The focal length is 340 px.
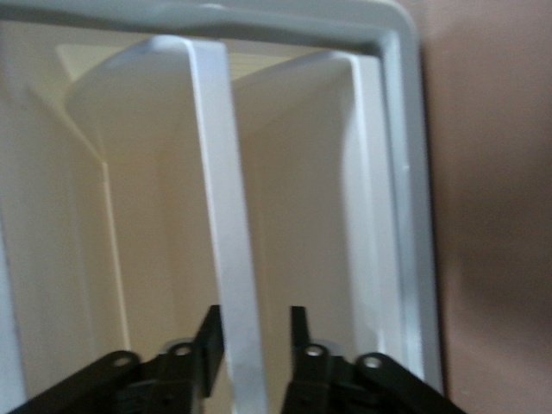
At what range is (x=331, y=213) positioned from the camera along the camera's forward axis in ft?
0.512

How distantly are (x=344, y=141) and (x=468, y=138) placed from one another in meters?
0.046

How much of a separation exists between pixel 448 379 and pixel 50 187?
18.5 centimetres

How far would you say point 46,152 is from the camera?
0.136m

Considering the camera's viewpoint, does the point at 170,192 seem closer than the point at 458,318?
No

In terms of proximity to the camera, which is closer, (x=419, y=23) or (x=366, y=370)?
(x=366, y=370)

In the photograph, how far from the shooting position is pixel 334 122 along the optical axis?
0.474ft

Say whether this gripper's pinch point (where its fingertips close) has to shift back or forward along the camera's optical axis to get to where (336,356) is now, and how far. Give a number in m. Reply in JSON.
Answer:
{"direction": "back", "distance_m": 0.044}

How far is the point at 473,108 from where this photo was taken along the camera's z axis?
118 millimetres

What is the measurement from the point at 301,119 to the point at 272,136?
0.133 feet

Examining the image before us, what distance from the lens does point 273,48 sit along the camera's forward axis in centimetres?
12.9

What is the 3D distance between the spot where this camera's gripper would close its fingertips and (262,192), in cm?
10.2

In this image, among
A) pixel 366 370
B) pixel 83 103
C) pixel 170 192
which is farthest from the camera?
pixel 170 192

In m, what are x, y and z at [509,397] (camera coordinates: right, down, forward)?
(0.080, 0.065, 0.115)

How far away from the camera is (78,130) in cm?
20.2

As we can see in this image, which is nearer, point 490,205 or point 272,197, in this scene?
point 490,205

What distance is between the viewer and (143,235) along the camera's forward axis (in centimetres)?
33.0

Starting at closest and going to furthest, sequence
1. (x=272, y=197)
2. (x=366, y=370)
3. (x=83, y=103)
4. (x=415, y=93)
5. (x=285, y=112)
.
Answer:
(x=366, y=370), (x=415, y=93), (x=83, y=103), (x=285, y=112), (x=272, y=197)

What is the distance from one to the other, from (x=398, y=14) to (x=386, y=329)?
0.402 feet

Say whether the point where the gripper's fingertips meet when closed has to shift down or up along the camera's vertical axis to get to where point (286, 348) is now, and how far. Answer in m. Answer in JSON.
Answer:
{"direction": "down", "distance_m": 0.027}

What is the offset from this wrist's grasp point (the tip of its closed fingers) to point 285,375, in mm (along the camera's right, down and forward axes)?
(15, 42, 45)

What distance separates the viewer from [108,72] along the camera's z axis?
0.409 feet

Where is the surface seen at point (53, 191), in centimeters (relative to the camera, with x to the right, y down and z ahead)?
(-9.6, -0.8, 14.2)

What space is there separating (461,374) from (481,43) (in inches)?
4.91

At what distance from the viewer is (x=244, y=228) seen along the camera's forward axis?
0.358 ft

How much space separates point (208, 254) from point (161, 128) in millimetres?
97

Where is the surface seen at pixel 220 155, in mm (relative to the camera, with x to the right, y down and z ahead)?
(-18, -17, 106)
